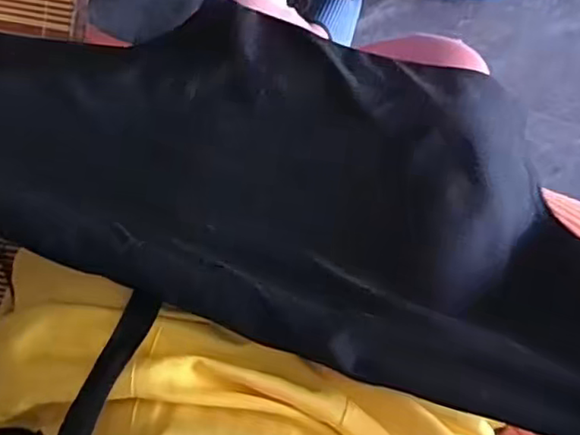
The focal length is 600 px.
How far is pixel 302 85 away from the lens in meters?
0.463

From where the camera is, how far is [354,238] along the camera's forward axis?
462 mm

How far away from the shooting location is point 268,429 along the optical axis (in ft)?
1.413

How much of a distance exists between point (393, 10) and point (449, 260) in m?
0.600

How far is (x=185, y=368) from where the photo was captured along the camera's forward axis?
1.395 ft

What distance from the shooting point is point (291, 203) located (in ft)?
1.515

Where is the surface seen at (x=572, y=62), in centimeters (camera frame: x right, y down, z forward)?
(42.3, -24.8, 100.4)

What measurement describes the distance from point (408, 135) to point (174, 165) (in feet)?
0.593

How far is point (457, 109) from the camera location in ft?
1.604

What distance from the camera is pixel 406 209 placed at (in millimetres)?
478

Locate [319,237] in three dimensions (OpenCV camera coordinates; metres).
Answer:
(0.017, 0.012, 0.458)

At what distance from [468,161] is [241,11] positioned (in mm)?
210

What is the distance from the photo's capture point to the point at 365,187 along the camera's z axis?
467mm

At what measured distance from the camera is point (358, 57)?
1.561ft

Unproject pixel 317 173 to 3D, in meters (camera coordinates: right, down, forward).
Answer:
(0.017, -0.036, 0.462)
